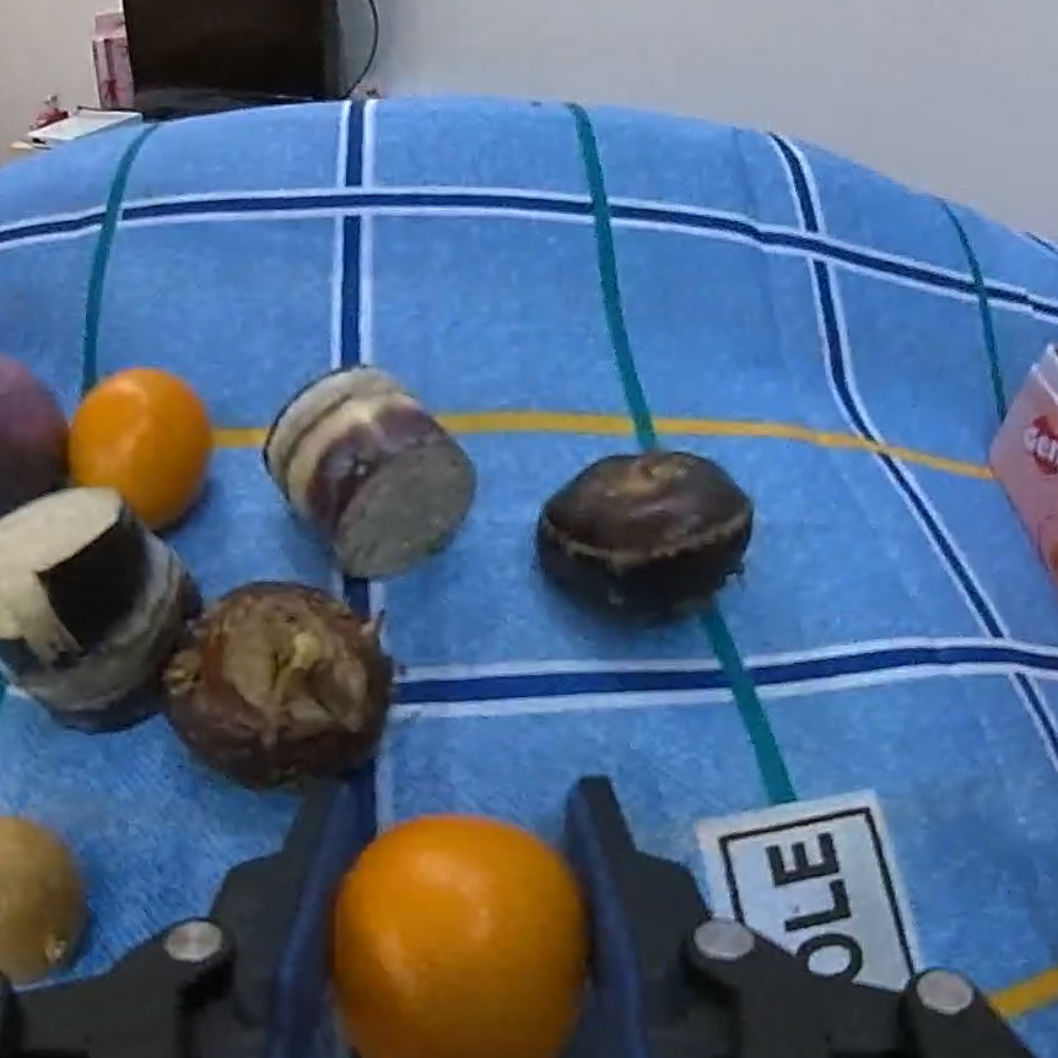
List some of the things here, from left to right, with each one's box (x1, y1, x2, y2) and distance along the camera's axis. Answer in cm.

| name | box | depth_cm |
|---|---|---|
| pink cardboard box | [92, 14, 135, 109] | 159.9 |
| dark brown chestnut | [166, 582, 393, 788] | 12.0 |
| dark brown chestnut | [536, 450, 754, 619] | 14.3 |

